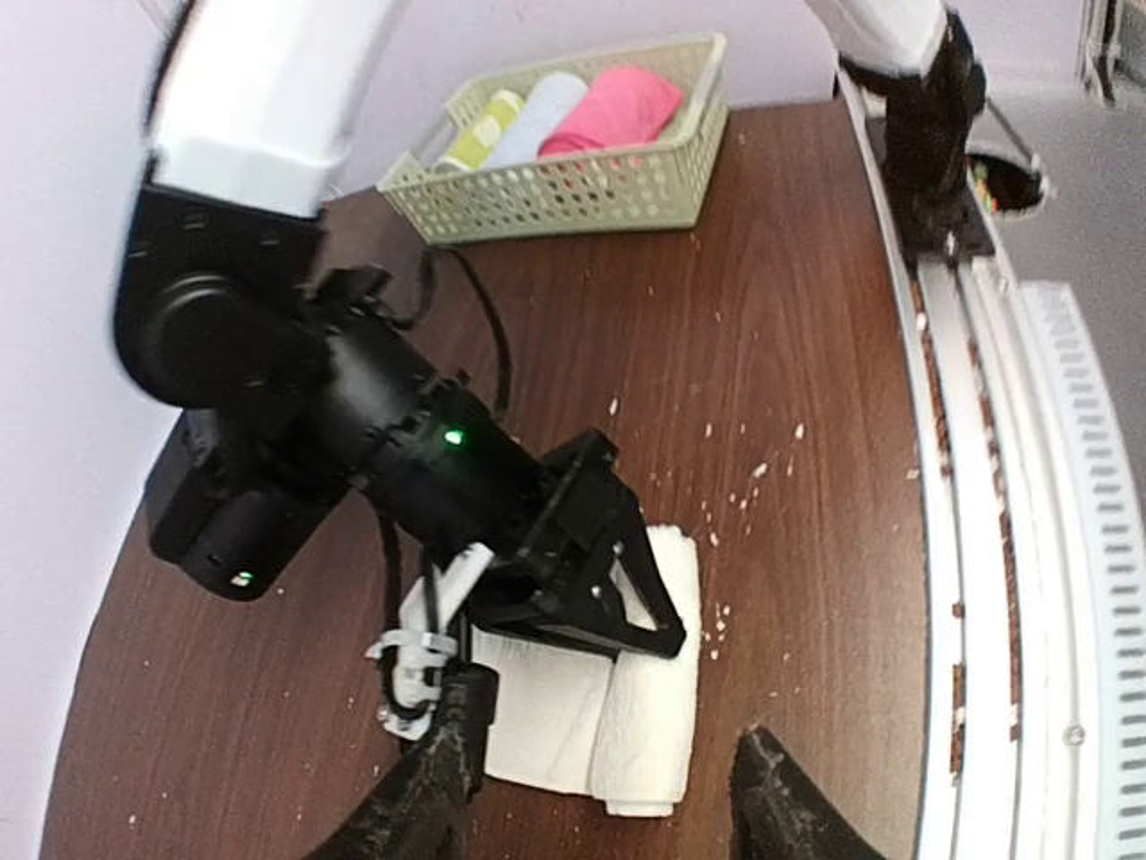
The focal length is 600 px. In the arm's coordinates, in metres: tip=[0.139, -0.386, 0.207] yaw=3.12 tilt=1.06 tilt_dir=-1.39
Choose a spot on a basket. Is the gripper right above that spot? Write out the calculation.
Basket: pixel (650, 187)
Where the gripper would land: (732, 789)
Error right in the picture ≈ -0.006 m
Error up in the picture ≈ 0.395 m
Picture right, in the arm's axes = (cos(yaw), sin(yaw)) = (cos(3.12), sin(3.12)) = (-1.000, 0.022)
Picture up, in the arm's axes = (-sin(yaw), cos(yaw)) = (-0.022, -1.000)
Move = error right × picture right + error up × picture up = -0.006 × (-1.000, 0.022) + 0.395 × (-0.022, -1.000) = (-0.003, -0.395) m
Goal = tip + move = (0.139, -0.386) + (-0.003, -0.395) = (0.136, -0.781) m
Distance to move = √((-0.003)² + (-0.395)²) = 0.395 m
Lined up (within 0.02 m)? 0.395 ≥ 0.02, so no
